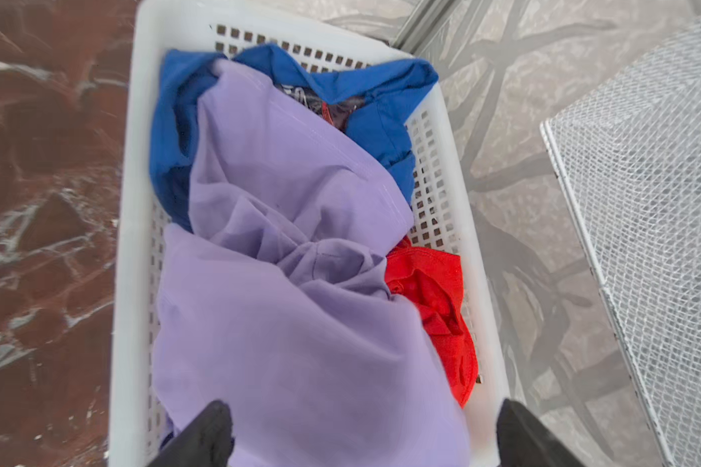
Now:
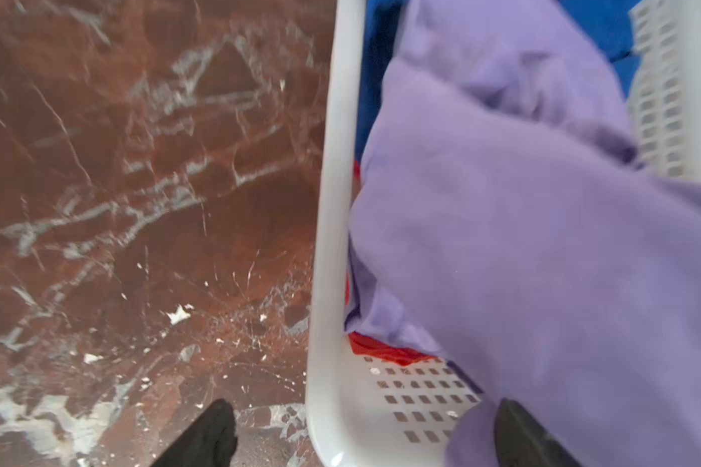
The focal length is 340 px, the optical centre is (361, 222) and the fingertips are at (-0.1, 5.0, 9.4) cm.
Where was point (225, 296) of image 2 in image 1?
[62, 444]
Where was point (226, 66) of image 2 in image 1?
[53, 217]
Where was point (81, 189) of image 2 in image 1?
out of view
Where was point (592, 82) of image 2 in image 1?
[376, 186]
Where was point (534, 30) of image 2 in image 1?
[325, 153]
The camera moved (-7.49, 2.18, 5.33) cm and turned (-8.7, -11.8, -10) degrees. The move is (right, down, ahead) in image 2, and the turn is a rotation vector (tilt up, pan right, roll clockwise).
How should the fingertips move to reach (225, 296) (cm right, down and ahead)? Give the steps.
Same point in image 1: (62, 444)
Lens distortion: small
With the camera's turn undone = (62, 444) rotated by (8.7, 11.8, 10) degrees = (160, 315)
Shift in x = 160 − 225 = -65 px
Pixels from centre = 160 − 361 = -201 px
Depth = (focal length × move right − pixels from centre × move ahead) / shift = (340 × (-7.49) − (-201) × 5.33) / (-65) = (-2546.6 − (-1071.33)) / (-65) = -1475.27 / (-65) = 22.7 cm
Right of the camera ≈ -9.1 cm
Down from the camera ≈ 4.6 cm
Offset = (right, down, depth) − fingertips = (-9.1, 4.6, 22.7) − (-0.1, 5.0, 9.4) = (-9.0, -0.4, 13.3) cm
Between the fingers? no
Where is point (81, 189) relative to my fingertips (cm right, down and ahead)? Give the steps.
Same point in image 1: out of view, so can't triangulate
Depth ≈ 20.7 cm
Right of the camera = (x − centre x) × depth / focal length = (81 − 361) × 20.7 / 340 = -17.0 cm
Down from the camera = (y − centre y) × depth / focal length = (189 − 222) × 20.7 / 340 = -2.0 cm
Offset = (right, down, depth) − fingertips = (-17.0, -2.0, 20.7) − (-0.1, 5.0, 9.4) = (-16.9, -7.0, 11.3) cm
Between the fingers? no
